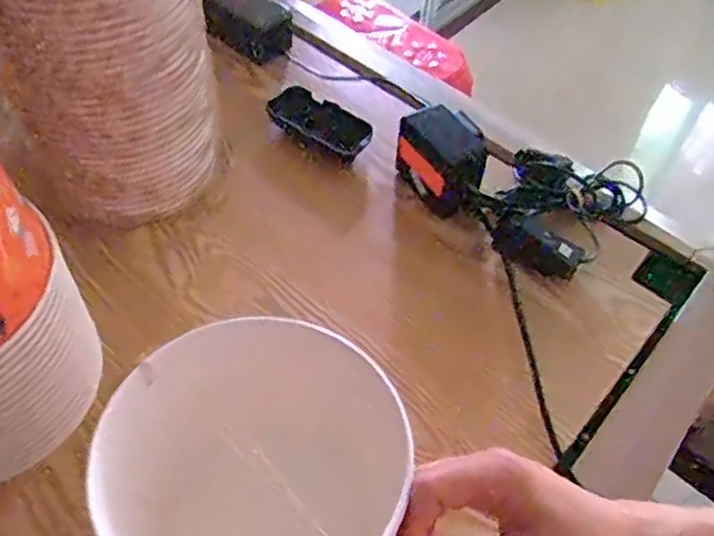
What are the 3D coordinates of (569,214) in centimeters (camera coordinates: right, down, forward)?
(19.1, -4.8, 60.8)

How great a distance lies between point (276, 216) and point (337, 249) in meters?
0.07

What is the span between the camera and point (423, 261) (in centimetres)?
61.4

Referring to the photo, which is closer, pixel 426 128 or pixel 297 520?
pixel 297 520

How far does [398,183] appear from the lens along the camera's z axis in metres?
0.66

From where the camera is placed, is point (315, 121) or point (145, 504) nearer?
point (145, 504)

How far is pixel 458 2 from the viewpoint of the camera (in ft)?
7.73

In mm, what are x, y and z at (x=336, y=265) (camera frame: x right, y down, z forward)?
(-18, -2, 609)

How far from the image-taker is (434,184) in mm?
618

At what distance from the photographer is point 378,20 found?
3.722 feet

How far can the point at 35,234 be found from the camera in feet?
1.34

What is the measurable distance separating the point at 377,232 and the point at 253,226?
11.6 centimetres

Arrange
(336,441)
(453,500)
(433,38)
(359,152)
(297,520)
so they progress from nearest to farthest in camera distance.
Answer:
1. (453,500)
2. (297,520)
3. (336,441)
4. (359,152)
5. (433,38)

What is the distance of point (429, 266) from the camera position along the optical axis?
611mm

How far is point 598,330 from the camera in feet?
1.89

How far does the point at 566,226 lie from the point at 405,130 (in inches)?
6.64

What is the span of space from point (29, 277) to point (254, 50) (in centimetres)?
42.4

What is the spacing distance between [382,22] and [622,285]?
2.321ft

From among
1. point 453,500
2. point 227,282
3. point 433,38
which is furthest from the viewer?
point 433,38

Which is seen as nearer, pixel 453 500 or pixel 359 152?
pixel 453 500

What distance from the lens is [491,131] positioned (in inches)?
30.41

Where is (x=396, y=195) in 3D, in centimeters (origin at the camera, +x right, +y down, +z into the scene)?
(3.8, -7.0, 65.5)

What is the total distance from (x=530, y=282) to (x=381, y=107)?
25.5 centimetres
